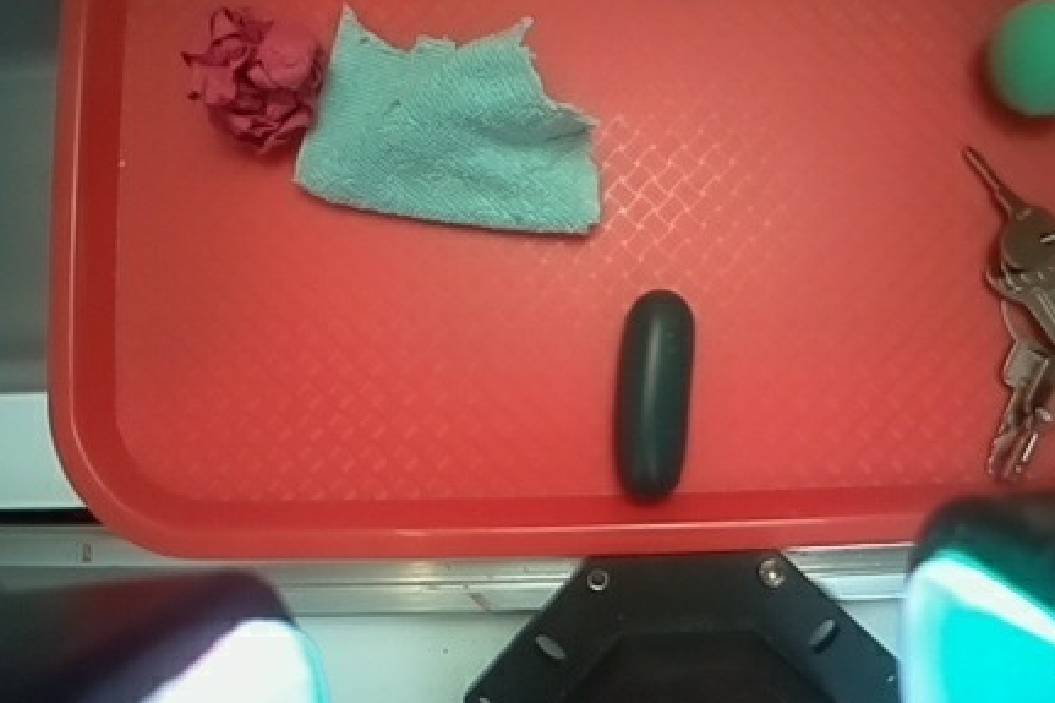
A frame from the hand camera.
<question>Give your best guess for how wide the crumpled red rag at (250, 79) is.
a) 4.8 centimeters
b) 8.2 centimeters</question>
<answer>a</answer>
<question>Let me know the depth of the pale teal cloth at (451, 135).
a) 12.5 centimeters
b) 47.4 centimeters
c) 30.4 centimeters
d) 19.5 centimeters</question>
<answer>c</answer>
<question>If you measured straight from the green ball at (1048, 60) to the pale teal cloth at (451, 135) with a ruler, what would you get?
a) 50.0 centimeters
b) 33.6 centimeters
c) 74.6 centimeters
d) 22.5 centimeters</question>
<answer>d</answer>
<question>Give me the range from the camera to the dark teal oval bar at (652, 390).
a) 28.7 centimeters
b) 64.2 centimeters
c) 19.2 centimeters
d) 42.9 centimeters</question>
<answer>a</answer>
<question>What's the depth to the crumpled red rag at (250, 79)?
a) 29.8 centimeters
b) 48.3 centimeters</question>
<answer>a</answer>
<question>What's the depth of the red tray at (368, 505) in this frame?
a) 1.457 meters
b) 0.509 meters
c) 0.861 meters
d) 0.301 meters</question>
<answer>d</answer>
